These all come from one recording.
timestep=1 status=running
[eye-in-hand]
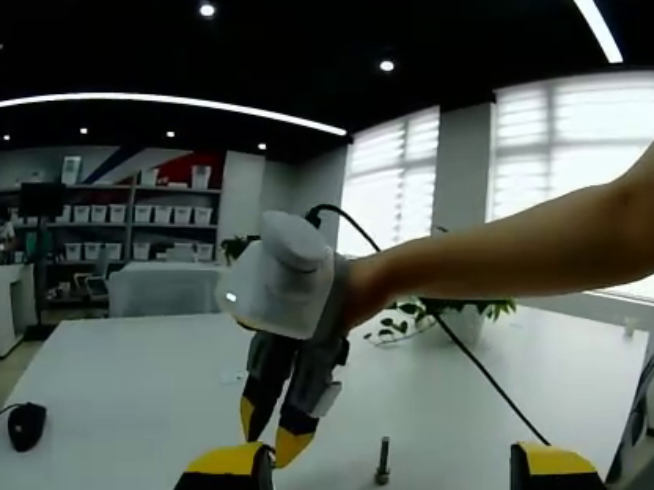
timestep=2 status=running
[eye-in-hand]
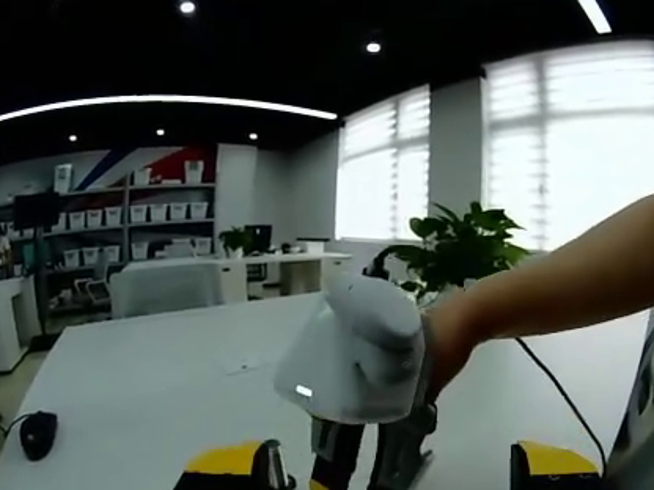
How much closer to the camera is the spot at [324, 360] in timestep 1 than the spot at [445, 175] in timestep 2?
2647mm.
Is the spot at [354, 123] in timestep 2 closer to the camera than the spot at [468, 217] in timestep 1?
No.
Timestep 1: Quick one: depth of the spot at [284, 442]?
229mm.
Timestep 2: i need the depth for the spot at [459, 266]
933mm.
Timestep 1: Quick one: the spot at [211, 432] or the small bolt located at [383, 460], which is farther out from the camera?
The spot at [211, 432].
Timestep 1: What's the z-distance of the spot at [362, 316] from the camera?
246mm.
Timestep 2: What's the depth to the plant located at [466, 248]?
949mm.
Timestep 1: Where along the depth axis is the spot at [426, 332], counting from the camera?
1058mm.
